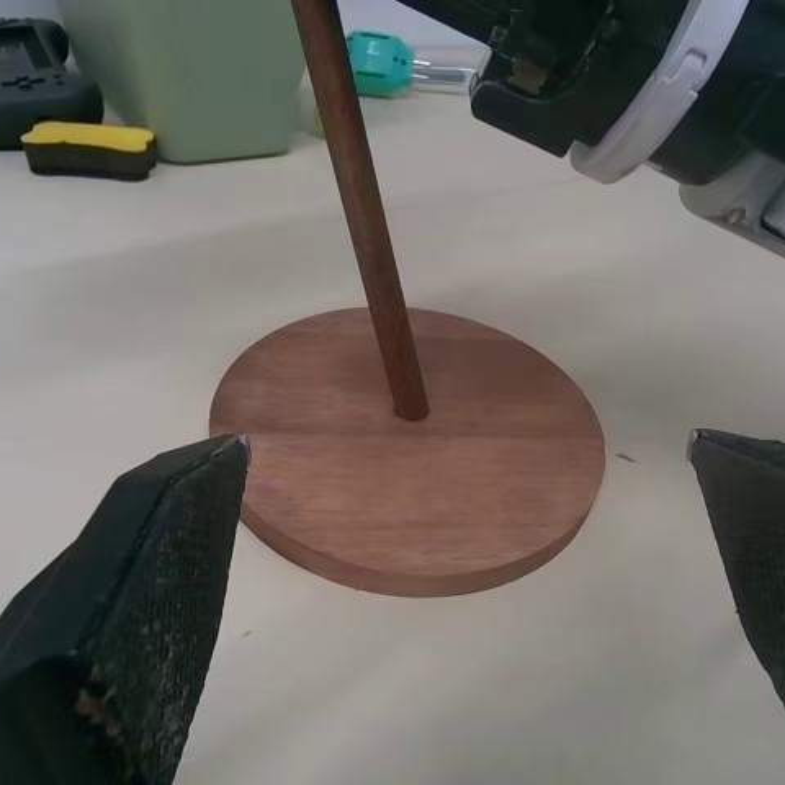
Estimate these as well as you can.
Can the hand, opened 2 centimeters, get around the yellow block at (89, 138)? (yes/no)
no
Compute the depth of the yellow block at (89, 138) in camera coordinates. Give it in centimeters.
38.2 centimeters
